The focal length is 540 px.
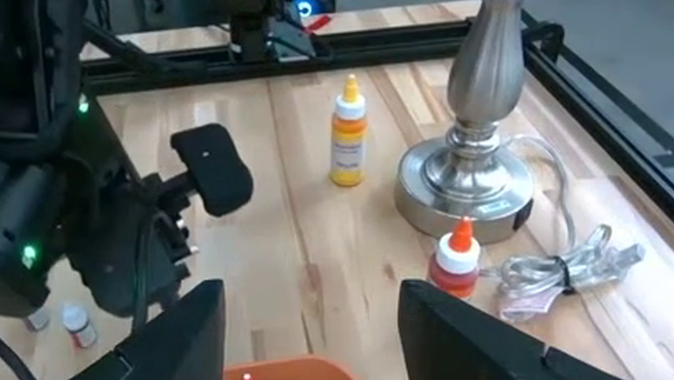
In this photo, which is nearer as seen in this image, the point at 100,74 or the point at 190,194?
the point at 190,194

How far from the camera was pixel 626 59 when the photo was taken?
8.340 feet

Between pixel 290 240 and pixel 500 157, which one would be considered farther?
pixel 500 157

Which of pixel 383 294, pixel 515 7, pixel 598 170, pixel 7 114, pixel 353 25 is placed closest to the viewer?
pixel 7 114

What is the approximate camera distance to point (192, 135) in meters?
0.372

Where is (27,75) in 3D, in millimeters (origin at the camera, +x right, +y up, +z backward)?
(-133, 49, -221)

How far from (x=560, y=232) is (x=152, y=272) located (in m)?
0.389

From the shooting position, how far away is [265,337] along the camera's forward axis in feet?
1.407

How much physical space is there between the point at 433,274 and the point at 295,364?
12.5 cm

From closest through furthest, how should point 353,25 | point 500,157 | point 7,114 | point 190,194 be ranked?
1. point 7,114
2. point 190,194
3. point 500,157
4. point 353,25

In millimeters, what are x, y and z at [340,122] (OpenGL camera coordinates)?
(1, 64, -528)

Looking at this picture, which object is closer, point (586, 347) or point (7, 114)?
point (7, 114)

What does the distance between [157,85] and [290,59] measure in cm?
18.4

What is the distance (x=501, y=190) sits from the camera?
51.8cm

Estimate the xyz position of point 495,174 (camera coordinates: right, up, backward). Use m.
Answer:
(0.143, 0.014, -0.519)

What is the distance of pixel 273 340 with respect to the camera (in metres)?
0.428

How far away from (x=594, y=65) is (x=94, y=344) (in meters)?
2.543

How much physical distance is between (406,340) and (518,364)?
0.127 feet

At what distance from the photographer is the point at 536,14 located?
2912 millimetres

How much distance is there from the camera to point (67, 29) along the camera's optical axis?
23.3 centimetres

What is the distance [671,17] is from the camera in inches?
112.83

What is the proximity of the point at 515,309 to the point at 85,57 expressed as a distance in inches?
26.86

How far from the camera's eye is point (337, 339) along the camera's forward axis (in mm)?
432
